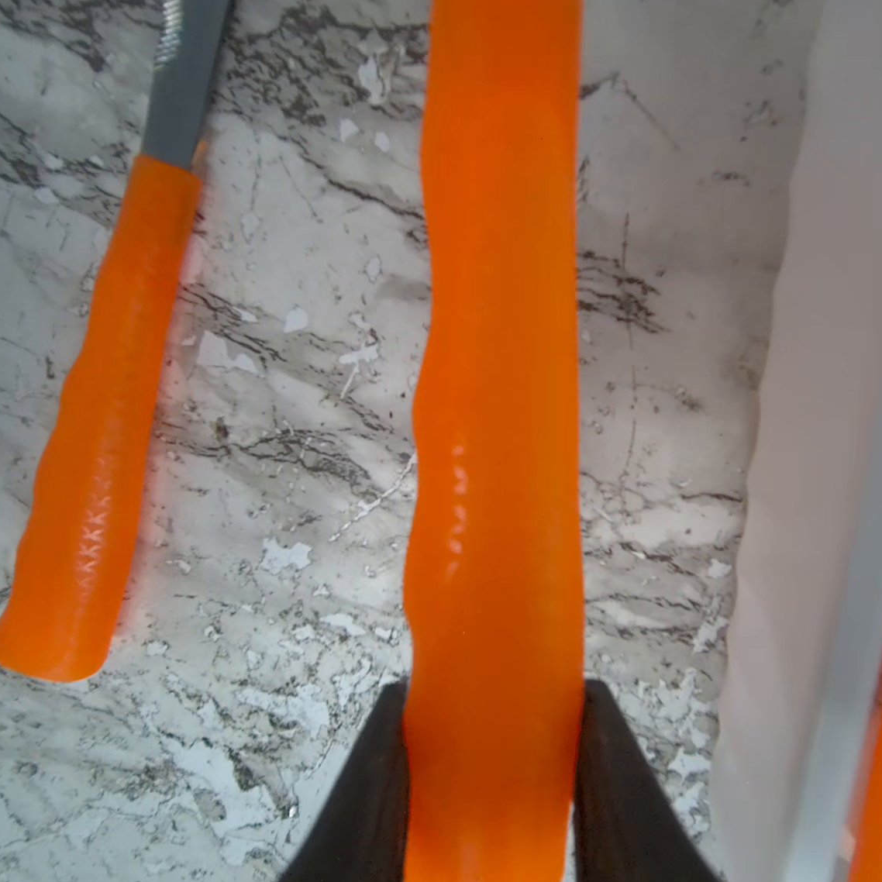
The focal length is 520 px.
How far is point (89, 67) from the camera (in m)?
0.127
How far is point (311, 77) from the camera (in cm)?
12.6
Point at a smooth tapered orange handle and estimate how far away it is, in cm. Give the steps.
Location: (54, 628)
Edges: (40, 678), (181, 169)
Apparent size = sqrt((181 - 40)^2 + (678 - 169)^2) = 528 px
True size ≈ 14.3 cm
Distance from the camera = focal length * true size / apparent size = 520 * 14.3 / 528 = 14.1 cm
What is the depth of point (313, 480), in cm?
15.5
